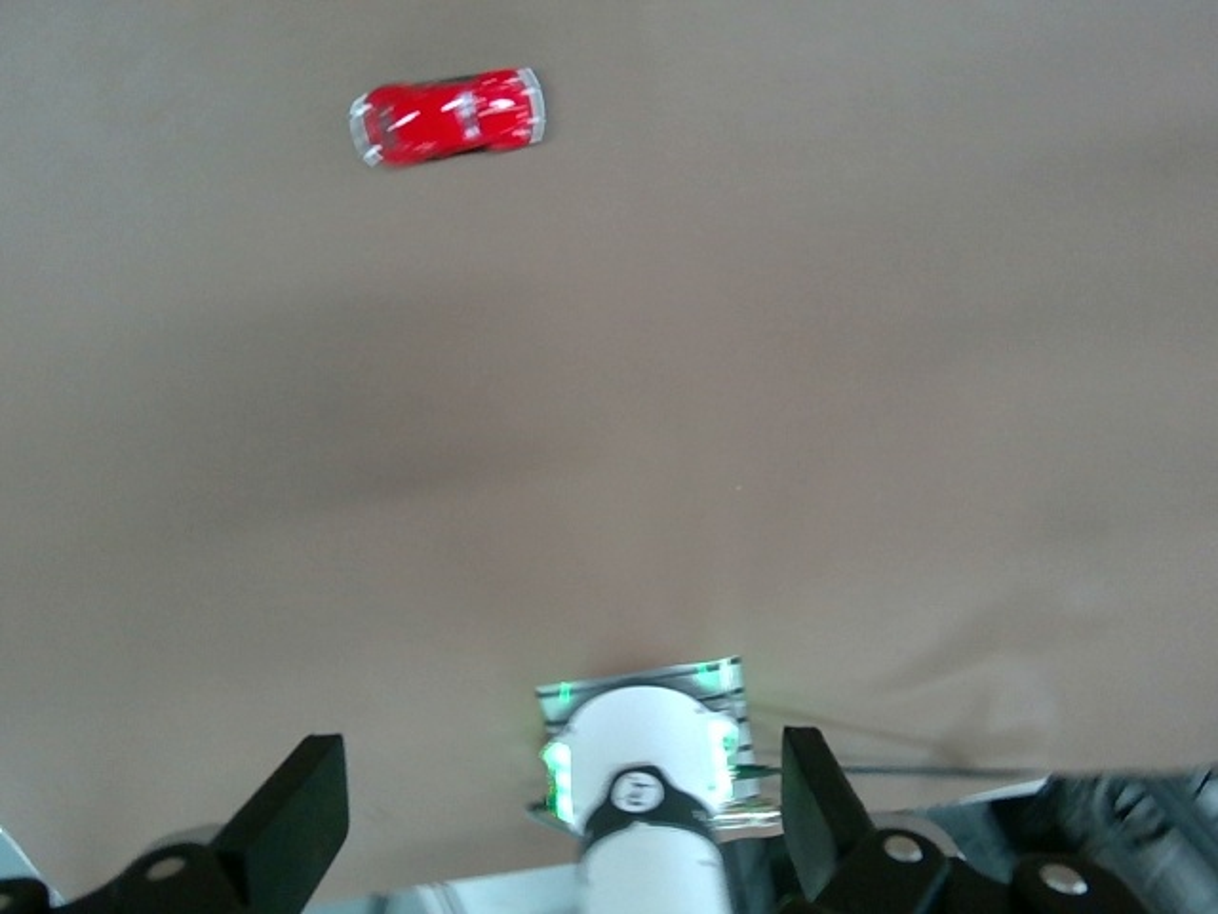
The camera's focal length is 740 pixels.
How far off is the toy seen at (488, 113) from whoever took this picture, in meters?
0.451 meters
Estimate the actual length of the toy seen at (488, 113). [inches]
5.0 inches
